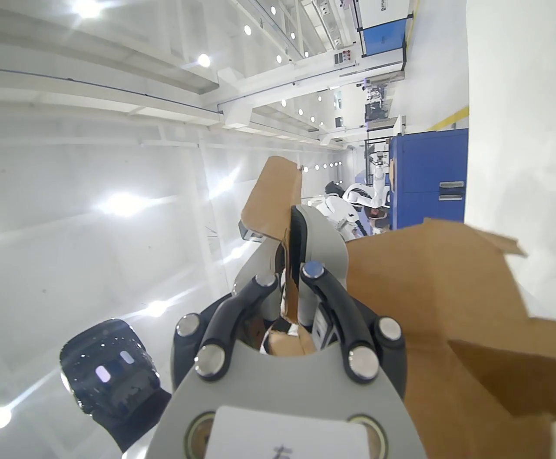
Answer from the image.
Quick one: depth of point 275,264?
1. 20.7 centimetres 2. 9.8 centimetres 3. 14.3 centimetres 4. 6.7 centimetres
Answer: 2
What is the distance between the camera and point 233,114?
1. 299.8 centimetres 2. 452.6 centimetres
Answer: 2
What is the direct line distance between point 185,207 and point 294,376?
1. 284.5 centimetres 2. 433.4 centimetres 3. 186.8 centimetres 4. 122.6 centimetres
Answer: 2
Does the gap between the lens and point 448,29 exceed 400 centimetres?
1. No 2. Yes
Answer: 1
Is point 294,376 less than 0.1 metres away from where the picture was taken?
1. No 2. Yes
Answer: 2
